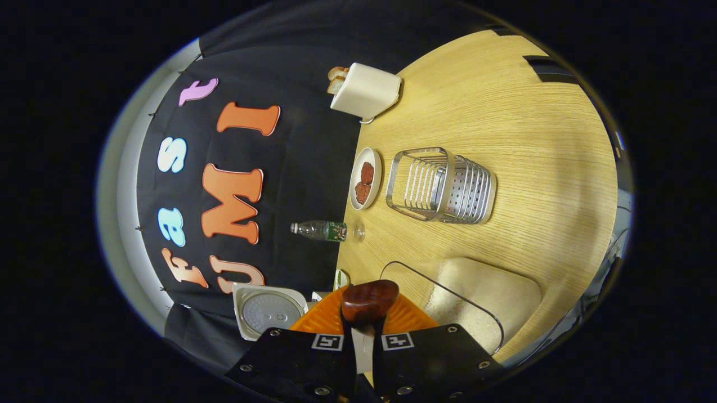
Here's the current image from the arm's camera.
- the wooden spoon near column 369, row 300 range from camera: 9 cm
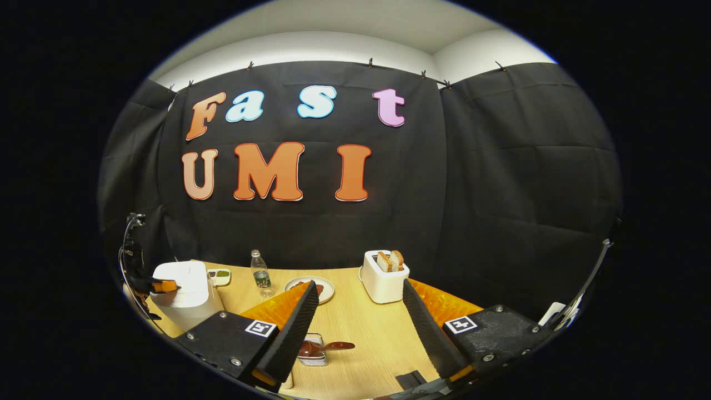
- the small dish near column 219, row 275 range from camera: 57 cm
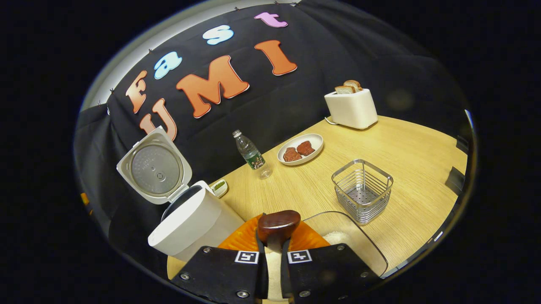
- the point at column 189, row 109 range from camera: 62 cm
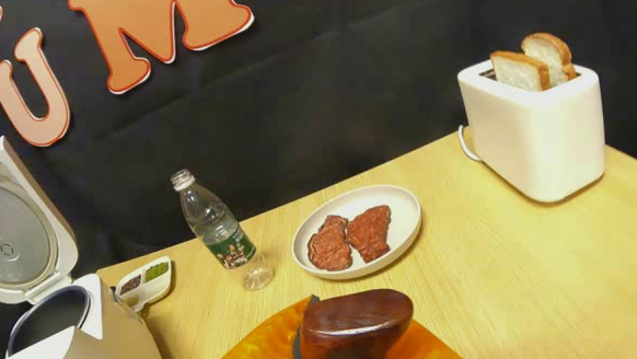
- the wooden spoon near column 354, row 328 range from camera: 9 cm
